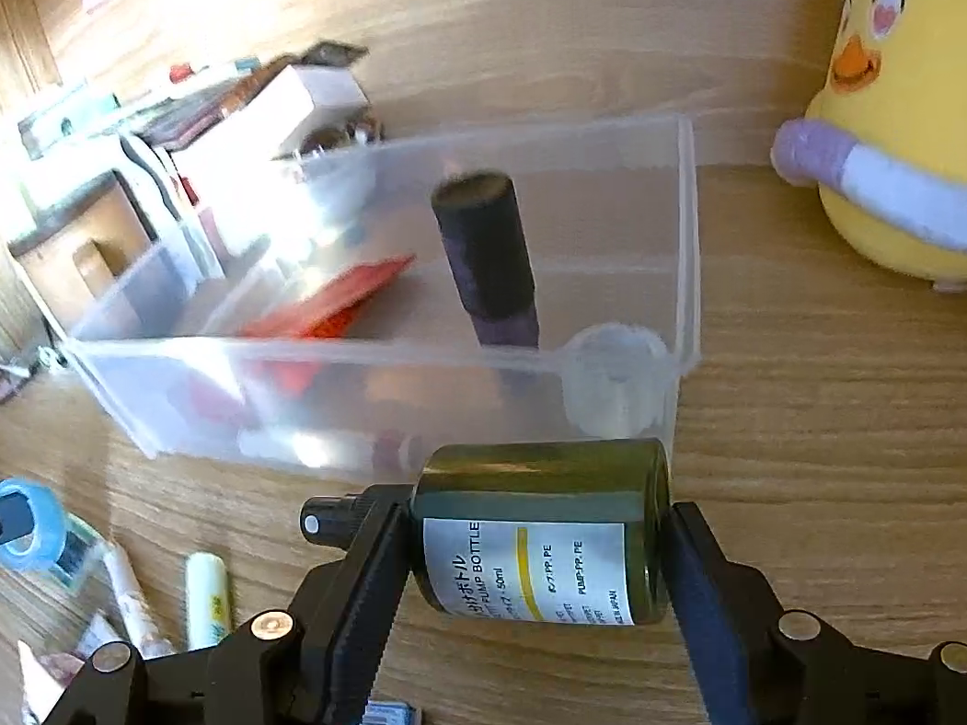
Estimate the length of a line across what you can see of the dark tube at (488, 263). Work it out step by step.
Real size ≈ 2.5 cm
Edge pixels: (451, 271), (529, 255)
Apparent size = √((529 - 451)² + (271 - 255)²) = 80 px
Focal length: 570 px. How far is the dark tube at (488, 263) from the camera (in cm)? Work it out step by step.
Distance from the camera = focal length · real size / apparent size = 570 · 2.5 / 80 = 17.8 cm
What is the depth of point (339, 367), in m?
0.153
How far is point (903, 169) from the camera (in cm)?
16.7
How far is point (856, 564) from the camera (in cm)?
14.9
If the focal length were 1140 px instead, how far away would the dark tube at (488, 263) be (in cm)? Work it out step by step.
Distance from the camera = focal length · real size / apparent size = 1140 · 2.5 / 80 = 35.6 cm
